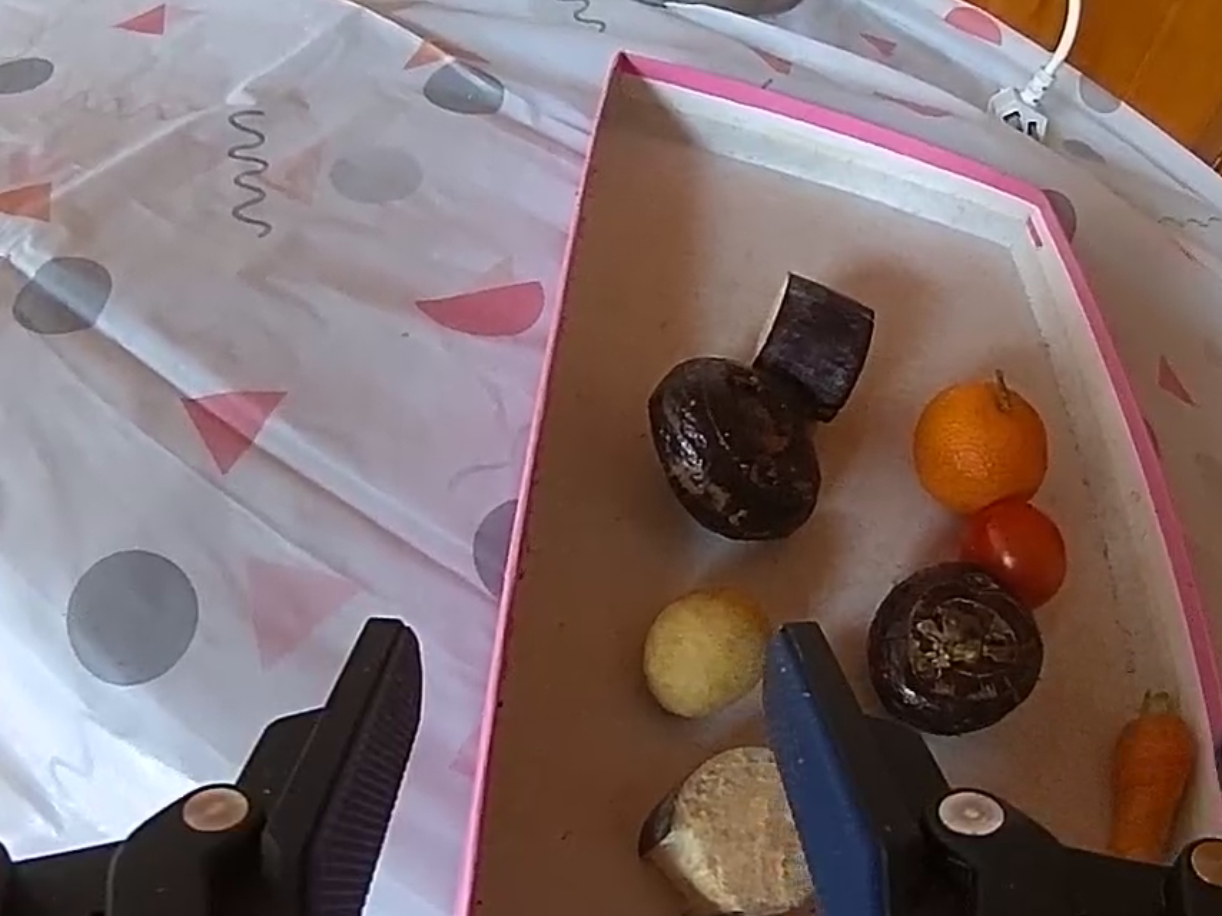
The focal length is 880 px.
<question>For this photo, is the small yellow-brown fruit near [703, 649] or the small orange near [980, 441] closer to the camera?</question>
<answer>small yellow-brown fruit</answer>
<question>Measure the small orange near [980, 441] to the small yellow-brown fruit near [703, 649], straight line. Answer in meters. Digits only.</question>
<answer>0.10</answer>
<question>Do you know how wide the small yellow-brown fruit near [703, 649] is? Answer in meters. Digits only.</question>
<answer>0.03</answer>
